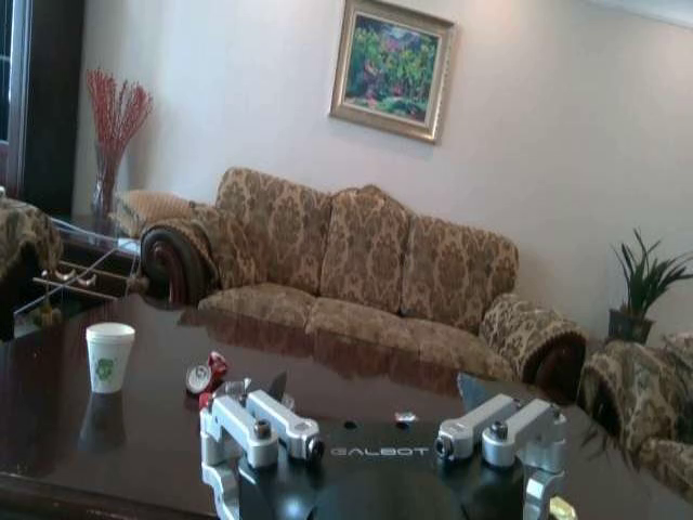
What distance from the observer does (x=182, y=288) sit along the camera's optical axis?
66.95 inches

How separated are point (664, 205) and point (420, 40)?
2052 millimetres

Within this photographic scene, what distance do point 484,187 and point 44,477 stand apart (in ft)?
8.601

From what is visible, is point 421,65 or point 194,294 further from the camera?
point 421,65

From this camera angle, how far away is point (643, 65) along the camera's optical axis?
8.400 feet

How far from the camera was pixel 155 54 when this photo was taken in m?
2.472

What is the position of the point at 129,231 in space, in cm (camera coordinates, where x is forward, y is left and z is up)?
(201.6, 127.5, 14.7)

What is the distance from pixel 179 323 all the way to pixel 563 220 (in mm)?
2638

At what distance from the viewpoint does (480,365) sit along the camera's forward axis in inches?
68.21

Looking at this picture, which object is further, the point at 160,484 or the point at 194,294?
the point at 194,294

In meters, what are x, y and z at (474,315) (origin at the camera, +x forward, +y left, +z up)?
(2.266, -0.800, -0.243)

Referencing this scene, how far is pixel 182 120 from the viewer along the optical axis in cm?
251.5

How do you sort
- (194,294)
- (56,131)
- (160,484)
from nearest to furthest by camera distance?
(160,484) → (194,294) → (56,131)

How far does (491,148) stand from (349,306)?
4.655 ft

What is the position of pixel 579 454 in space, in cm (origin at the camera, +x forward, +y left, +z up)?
(94.4, -61.8, -38.3)

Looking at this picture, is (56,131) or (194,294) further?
(56,131)

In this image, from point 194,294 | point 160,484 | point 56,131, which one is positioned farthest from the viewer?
point 56,131

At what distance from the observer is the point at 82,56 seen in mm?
2450

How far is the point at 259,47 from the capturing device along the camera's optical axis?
2.486 m

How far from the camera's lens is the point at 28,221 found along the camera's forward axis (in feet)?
4.054

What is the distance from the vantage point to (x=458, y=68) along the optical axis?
2530mm

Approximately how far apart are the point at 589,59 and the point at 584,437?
2366mm

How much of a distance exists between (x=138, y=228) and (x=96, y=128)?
75.2 cm
